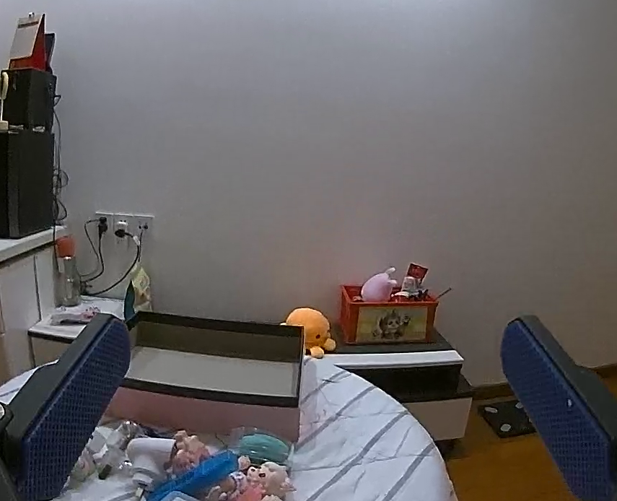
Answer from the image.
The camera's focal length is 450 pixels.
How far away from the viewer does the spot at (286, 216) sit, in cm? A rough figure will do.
Its depth is about 168 cm.
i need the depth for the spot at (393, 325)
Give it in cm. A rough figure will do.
156 cm from the camera.
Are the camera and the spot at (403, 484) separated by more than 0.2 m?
yes
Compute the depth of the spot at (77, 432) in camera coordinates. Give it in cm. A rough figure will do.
Somewhere near 8 cm.
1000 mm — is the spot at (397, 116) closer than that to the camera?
no
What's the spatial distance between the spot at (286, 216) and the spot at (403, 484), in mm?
Best guess: 1332 mm.
